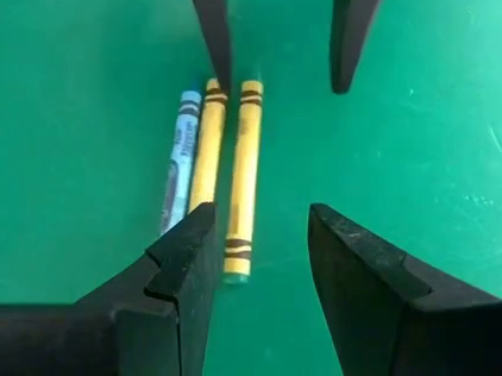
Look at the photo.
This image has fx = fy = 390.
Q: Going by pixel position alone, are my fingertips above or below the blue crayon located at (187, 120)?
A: Below.
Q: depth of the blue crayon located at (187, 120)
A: 14.9cm.
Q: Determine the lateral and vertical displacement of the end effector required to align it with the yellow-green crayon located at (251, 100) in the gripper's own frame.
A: Left: 0.4cm, then up: 2.3cm.
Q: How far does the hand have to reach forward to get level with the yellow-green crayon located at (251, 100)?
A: 5.7cm.
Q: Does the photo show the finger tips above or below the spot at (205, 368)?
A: Above.
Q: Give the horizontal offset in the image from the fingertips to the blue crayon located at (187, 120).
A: Left: 2.9cm.
